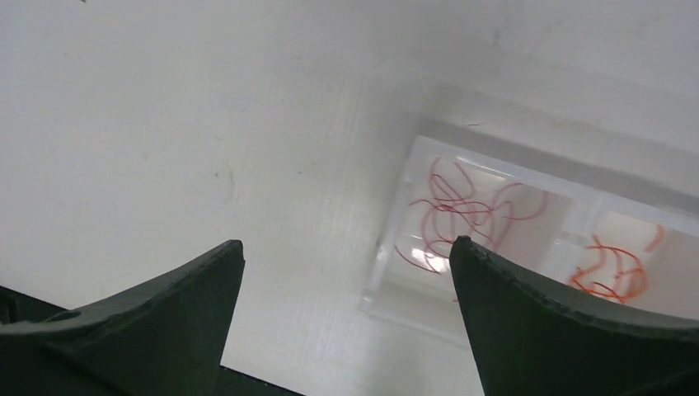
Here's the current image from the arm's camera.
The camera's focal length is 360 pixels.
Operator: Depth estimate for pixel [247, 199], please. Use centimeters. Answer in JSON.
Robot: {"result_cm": 35}
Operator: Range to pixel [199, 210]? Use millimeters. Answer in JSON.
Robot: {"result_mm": 366}
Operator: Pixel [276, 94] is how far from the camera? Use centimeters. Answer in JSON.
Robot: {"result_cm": 32}
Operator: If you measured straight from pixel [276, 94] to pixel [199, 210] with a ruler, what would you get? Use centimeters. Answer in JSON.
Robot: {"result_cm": 15}
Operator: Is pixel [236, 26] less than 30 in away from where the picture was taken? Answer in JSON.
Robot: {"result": true}
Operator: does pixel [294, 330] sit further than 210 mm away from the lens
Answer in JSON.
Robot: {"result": true}
